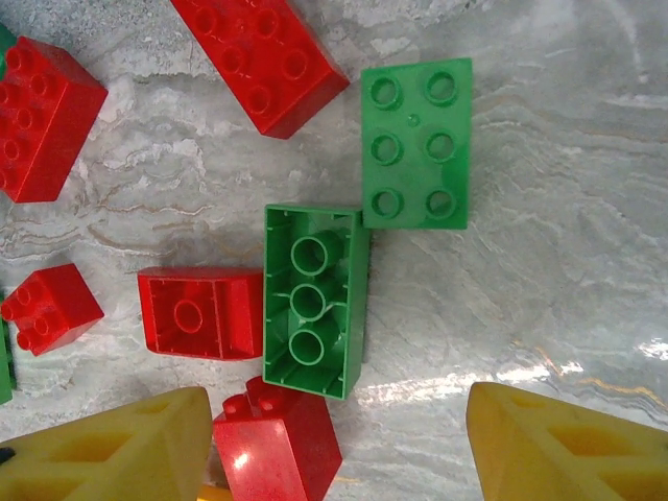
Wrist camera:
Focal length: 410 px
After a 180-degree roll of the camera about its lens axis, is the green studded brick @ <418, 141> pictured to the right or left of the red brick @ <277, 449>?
left
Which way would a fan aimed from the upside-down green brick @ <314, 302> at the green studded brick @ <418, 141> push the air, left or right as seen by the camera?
right
